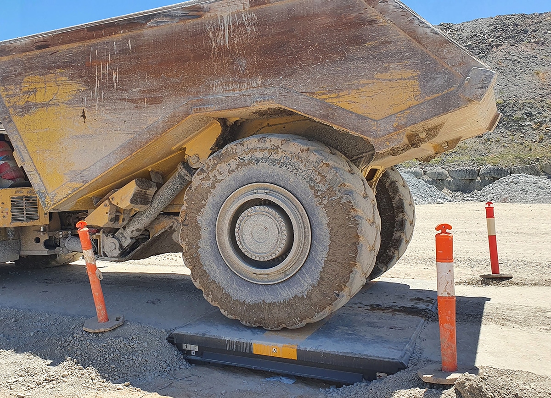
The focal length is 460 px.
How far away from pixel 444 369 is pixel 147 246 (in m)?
3.16

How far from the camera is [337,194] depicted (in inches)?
127

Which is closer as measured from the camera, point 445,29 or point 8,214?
point 8,214

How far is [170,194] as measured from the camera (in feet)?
14.3

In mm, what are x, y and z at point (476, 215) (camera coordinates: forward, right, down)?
(14172, 6271, 508)

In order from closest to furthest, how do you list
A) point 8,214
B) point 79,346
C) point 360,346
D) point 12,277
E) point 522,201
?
point 360,346 → point 79,346 → point 8,214 → point 12,277 → point 522,201

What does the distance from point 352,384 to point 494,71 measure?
2227 millimetres

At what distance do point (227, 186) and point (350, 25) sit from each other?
1504 mm

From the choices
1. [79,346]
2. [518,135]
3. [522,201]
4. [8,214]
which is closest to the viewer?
[79,346]

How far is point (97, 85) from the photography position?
4121mm

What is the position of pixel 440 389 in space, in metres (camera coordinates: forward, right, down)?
(2.51, 0.91, 1.05)

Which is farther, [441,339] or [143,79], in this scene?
[143,79]

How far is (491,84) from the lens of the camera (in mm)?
2902

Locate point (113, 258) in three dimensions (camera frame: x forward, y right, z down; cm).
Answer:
(466, -166, 61)

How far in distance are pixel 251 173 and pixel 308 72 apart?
2.84ft

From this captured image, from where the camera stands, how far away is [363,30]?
124 inches

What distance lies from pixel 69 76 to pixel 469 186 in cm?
2460

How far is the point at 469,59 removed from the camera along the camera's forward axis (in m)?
2.91

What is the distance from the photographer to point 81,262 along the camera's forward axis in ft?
24.4

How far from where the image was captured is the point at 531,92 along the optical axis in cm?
3609

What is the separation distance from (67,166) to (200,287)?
70.9 inches

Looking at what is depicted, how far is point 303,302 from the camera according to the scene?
333 cm

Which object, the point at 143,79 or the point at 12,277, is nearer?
the point at 143,79
